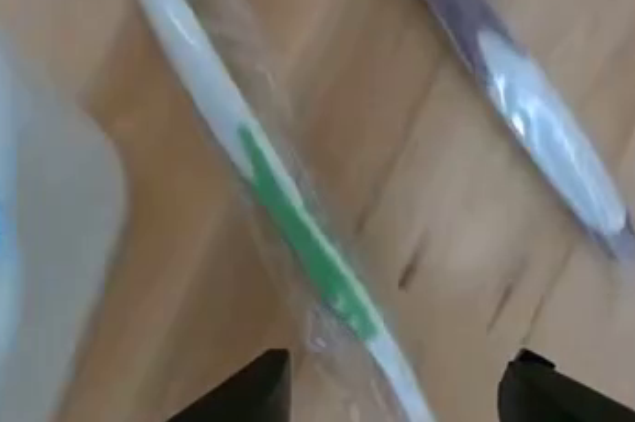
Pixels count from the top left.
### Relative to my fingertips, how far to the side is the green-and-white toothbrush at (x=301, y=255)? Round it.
2 centimeters to the left

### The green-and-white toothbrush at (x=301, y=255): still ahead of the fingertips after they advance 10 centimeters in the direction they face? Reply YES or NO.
NO

